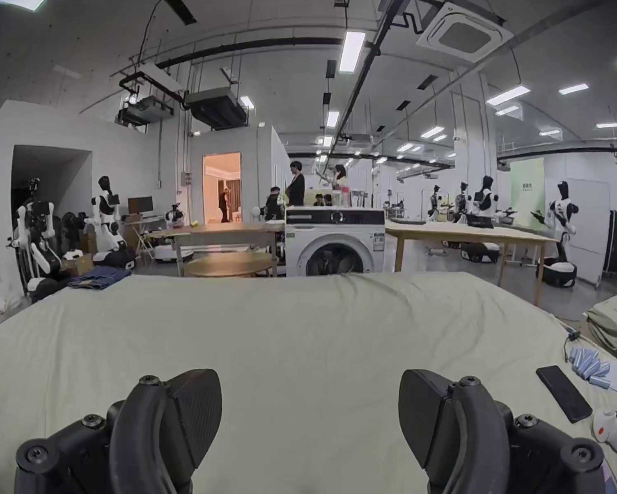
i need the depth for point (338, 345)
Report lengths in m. 0.458 metres from the camera.
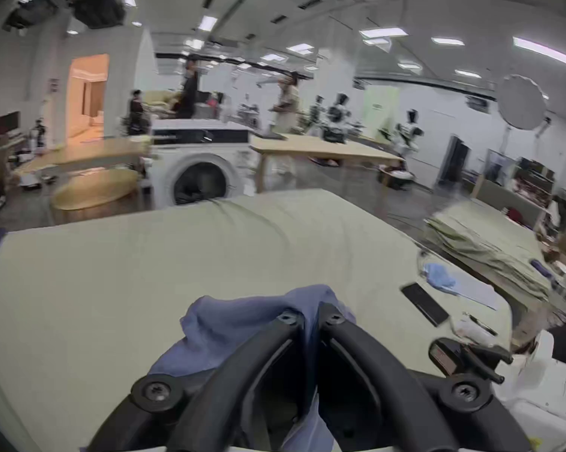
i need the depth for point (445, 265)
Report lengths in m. 0.654 metres from the camera.
